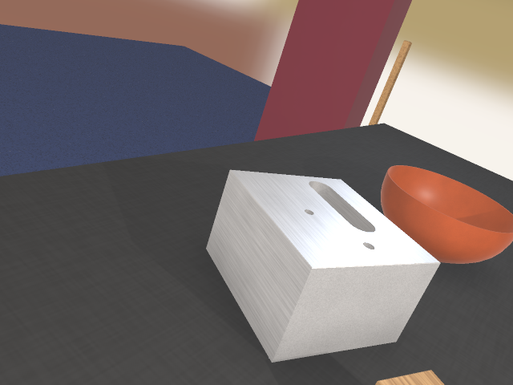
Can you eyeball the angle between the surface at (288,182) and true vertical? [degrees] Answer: 90 deg
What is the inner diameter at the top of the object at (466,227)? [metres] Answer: 0.147 metres
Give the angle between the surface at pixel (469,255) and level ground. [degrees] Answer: 62 deg
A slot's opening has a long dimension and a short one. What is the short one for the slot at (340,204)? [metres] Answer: 0.022 metres
